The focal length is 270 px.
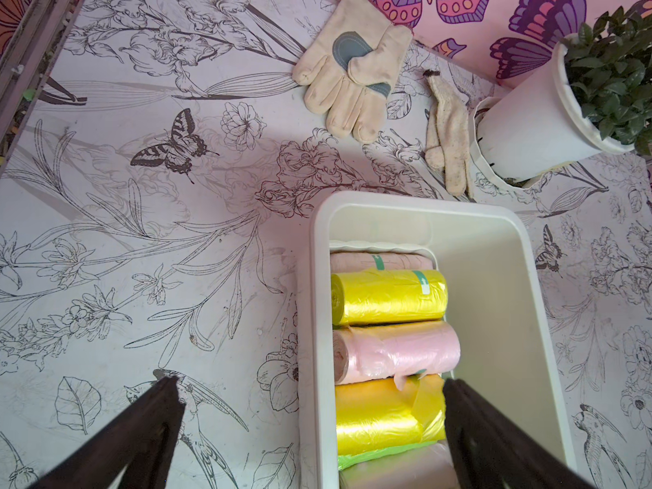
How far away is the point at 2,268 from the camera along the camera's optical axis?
23.2 centimetres

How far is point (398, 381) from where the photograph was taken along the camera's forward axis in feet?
0.85

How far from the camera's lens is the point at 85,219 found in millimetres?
261

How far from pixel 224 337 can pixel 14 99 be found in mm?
321

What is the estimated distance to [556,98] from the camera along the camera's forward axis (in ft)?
1.14

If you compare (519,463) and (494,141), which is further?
(494,141)

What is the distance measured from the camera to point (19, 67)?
11.03 inches

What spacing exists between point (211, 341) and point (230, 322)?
1.00 inches

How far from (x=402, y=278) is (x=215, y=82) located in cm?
31.4

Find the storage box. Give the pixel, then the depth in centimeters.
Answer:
(318, 296), 18.0 centimeters

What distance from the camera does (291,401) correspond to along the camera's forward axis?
0.976 feet

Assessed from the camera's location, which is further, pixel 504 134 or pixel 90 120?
pixel 504 134

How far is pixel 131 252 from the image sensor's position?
0.27 meters

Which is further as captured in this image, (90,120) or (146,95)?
(146,95)

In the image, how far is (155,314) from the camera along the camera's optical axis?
0.27 metres

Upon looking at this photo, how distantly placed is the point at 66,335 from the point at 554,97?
582 mm

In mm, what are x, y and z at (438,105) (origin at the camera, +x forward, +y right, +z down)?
(434, 174, -204)

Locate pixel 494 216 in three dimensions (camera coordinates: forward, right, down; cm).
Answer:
(26.0, 15.5, -2.4)
